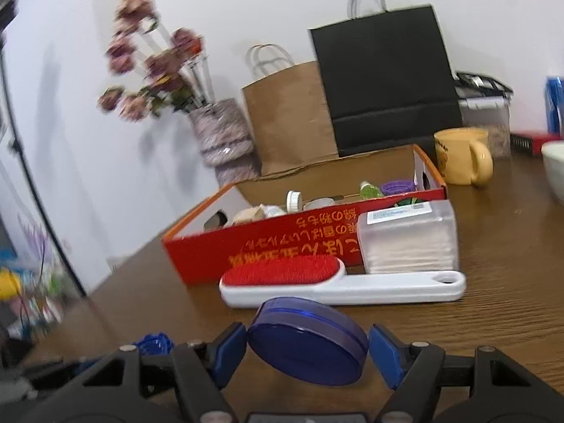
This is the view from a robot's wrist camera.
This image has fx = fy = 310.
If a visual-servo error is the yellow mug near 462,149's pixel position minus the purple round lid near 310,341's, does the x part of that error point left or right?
Right
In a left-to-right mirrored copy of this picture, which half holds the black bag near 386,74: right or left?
Left
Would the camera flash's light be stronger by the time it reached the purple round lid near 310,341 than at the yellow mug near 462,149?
Yes
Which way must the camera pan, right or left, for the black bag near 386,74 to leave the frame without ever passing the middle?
Left
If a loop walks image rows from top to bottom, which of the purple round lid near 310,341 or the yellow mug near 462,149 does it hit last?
The purple round lid
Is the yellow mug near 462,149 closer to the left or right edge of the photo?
Right
